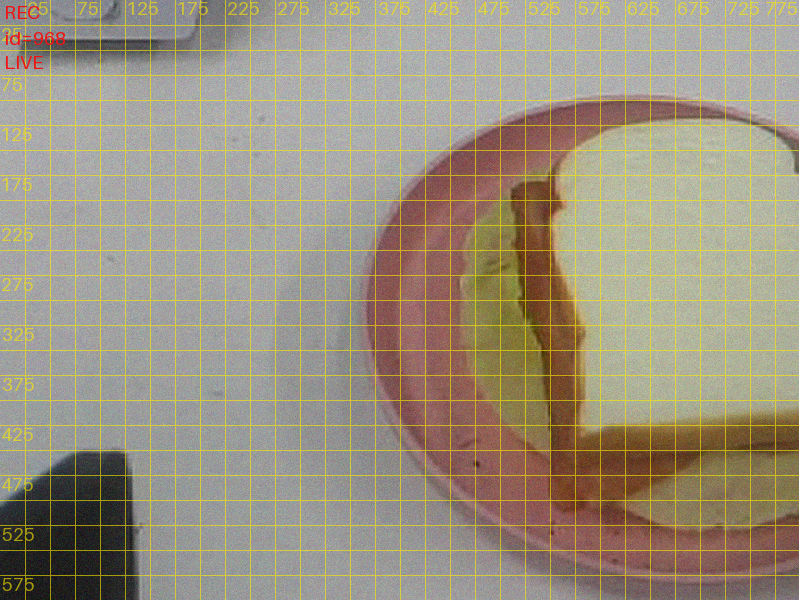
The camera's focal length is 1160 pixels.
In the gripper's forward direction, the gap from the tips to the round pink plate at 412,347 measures 28 cm.
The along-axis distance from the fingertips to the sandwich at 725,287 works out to 25 cm.
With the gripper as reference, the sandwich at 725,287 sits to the right.
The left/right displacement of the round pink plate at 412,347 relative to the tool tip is 2 cm to the left.
